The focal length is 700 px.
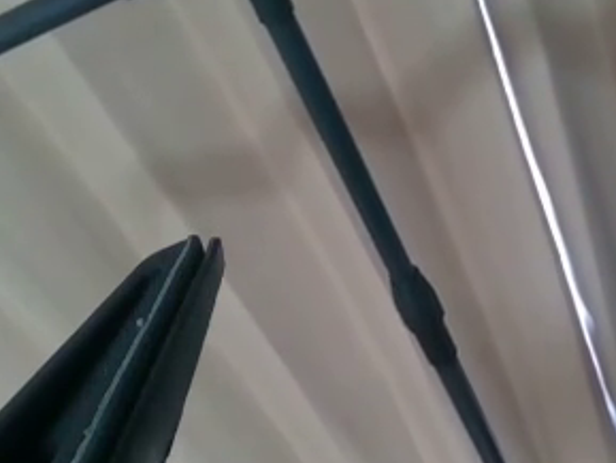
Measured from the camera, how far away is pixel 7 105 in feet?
2.59

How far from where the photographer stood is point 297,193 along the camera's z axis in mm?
808

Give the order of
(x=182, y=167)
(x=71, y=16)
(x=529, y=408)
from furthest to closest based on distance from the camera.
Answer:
(x=529, y=408)
(x=182, y=167)
(x=71, y=16)

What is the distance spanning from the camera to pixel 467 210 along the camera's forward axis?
0.83m

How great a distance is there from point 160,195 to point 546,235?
44.6 cm

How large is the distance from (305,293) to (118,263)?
23.0 centimetres

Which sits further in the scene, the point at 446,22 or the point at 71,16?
the point at 446,22

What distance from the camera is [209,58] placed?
729 millimetres

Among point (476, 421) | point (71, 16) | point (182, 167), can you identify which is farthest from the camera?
point (182, 167)

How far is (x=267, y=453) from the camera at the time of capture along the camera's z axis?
43.77 inches

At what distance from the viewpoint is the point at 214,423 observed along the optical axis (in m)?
1.07

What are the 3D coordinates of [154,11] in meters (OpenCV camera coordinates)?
(-0.143, -0.207, 0.711)

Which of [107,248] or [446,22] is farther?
[107,248]

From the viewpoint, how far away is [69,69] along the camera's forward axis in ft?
2.41

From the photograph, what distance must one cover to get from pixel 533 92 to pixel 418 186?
0.19m

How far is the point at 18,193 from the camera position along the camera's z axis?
0.85m

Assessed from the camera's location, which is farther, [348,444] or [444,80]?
[348,444]

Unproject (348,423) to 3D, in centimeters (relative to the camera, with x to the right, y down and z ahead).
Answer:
(5.8, 29.1, 104.4)

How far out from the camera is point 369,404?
1.02 meters

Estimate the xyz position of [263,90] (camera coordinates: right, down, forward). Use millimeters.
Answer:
(-44, -141, 737)

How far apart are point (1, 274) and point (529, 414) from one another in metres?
0.77

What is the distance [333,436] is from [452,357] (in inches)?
21.45

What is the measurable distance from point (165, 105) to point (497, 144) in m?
0.35
